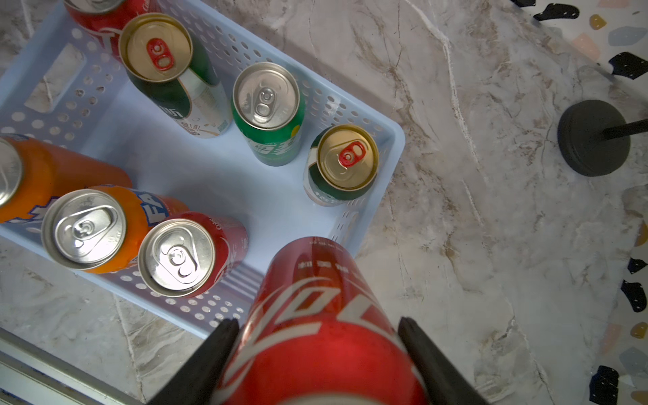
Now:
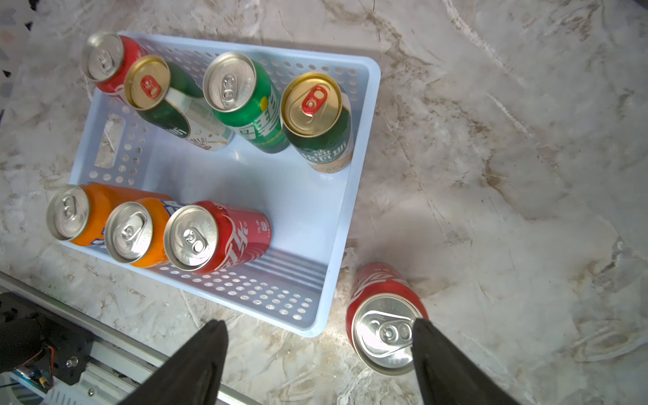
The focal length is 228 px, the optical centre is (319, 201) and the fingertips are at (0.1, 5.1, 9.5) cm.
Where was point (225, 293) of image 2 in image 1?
[191, 316]
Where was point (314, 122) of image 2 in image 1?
[346, 175]
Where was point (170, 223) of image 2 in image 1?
[154, 235]
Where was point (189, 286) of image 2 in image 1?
[144, 300]
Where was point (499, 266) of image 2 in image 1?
[437, 323]
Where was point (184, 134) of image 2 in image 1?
[179, 117]
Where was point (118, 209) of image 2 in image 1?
[75, 194]
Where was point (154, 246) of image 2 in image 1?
[119, 255]
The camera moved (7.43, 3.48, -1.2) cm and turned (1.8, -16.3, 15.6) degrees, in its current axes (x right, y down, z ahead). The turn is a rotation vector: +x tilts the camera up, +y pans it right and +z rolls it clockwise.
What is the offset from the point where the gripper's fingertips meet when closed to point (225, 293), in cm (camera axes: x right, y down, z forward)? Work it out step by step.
In image 1: (191, 316)
Lens distortion: small
With the camera's turn undone = (191, 316) rotated by (-1.8, 16.3, -15.6) degrees = (297, 334)
Disparity in x = 297 - 225 = 72 px
Pixels from centre = 297 - 319 = -22 px
Depth = (focal length * move right - pixels from centre * move ahead) / disparity = (228 * 7.43 - (-22) * (-1.2)) / 72 = (1694.04 - 26.4) / 72 = 1667.64 / 72 = 23.2 cm
Right of the camera ≈ -9.5 cm
Down from the camera ≈ 8.7 cm
From the fingertips = (right, down, depth) - fingertips = (-9.5, 8.7, 23.2) - (0.1, 5.1, 9.5) = (-9.6, 3.6, 13.7) cm
Would closing now pinch that exact spot? no
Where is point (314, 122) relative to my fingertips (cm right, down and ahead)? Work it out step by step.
In image 1: (346, 175)
Lens distortion: small
With the camera's turn undone = (346, 175) rotated by (-1.8, 16.3, -15.6) degrees = (407, 165)
Disparity in x = 407 - 314 = 93 px
Pixels from centre = 407 - 319 = 88 px
Depth = (focal length * move right - pixels from centre * move ahead) / disparity = (228 * 7.43 - 88 * (-1.2)) / 93 = (1694.04 - (-105.6)) / 93 = 1799.64 / 93 = 19.4 cm
Right of the camera ≈ -0.4 cm
Down from the camera ≈ -6.3 cm
From the fingertips = (right, down, depth) - fingertips = (-0.4, -6.3, 19.4) - (0.1, 5.1, 9.5) = (-0.5, -11.4, 9.9) cm
Would closing now pinch that exact spot? no
